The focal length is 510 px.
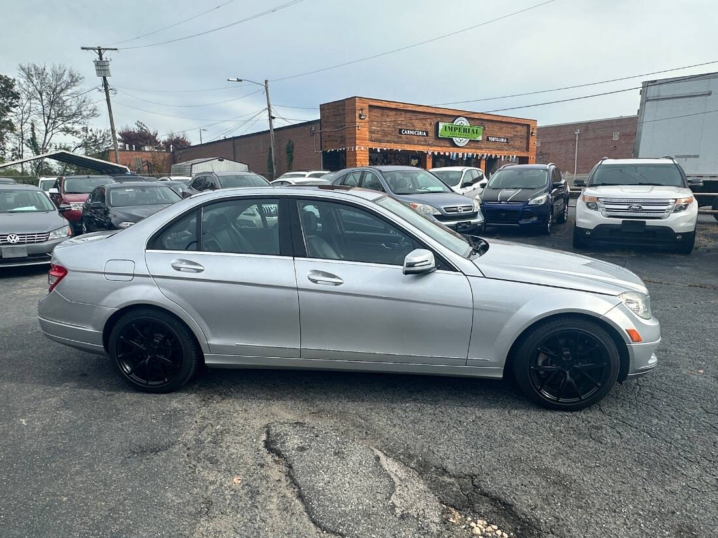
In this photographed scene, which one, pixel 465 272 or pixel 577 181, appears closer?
pixel 465 272

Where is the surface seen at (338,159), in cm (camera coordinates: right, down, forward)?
(-139, -730, 3386)

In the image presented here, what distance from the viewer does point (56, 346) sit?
5123mm

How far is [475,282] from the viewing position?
349 cm

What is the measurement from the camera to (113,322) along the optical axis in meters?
3.92

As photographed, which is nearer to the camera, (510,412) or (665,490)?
(665,490)

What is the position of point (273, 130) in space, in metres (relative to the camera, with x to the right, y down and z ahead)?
(-6.12, -9.88, 36.24)

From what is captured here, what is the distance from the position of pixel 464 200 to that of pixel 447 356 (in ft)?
24.8

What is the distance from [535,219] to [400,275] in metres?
8.98

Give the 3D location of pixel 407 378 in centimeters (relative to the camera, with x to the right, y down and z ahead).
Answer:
(40, 90, 410)

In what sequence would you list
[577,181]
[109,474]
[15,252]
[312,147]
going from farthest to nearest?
[312,147]
[577,181]
[15,252]
[109,474]

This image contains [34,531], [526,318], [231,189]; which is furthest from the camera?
[231,189]

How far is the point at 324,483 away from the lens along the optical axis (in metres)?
2.78

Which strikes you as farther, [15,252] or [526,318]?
[15,252]

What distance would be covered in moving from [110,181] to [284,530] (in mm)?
14497

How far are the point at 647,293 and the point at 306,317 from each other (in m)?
2.45

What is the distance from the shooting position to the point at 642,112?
15529mm

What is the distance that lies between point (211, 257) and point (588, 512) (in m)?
2.92

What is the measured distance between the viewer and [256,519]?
2.51 meters

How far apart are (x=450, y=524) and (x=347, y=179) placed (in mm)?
9909

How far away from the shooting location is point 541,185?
488 inches

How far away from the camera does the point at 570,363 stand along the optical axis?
3455mm

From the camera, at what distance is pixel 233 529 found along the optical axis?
245cm
